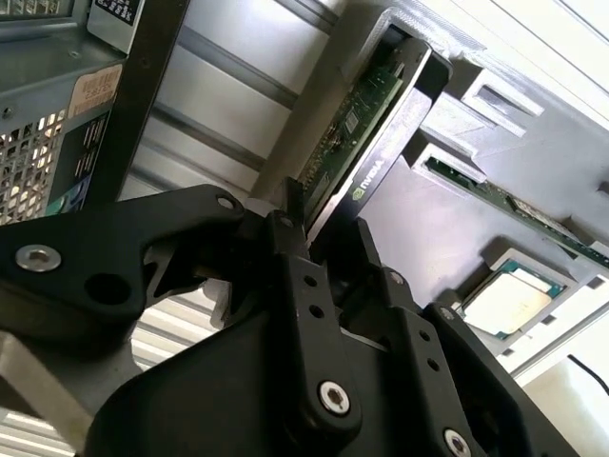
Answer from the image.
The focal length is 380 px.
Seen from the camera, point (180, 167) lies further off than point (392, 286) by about 3.7 inches.
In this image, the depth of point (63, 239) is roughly 2.7 inches.
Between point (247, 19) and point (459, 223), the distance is 6.1 inches.
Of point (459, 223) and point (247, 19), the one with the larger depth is point (459, 223).
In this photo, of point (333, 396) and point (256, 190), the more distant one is point (256, 190).
